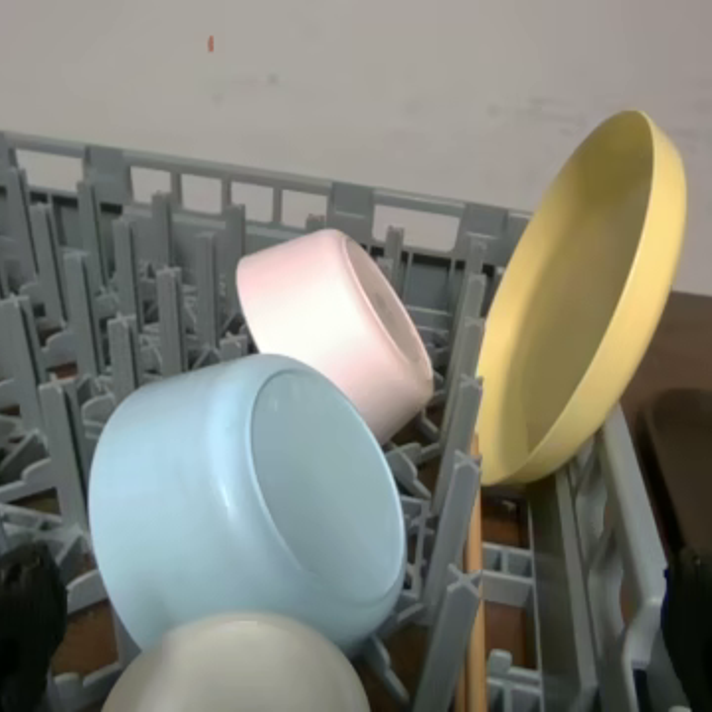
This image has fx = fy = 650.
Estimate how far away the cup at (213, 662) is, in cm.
14.6
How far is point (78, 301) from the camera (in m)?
0.359
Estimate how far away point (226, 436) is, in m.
0.188
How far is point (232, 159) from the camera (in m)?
0.583
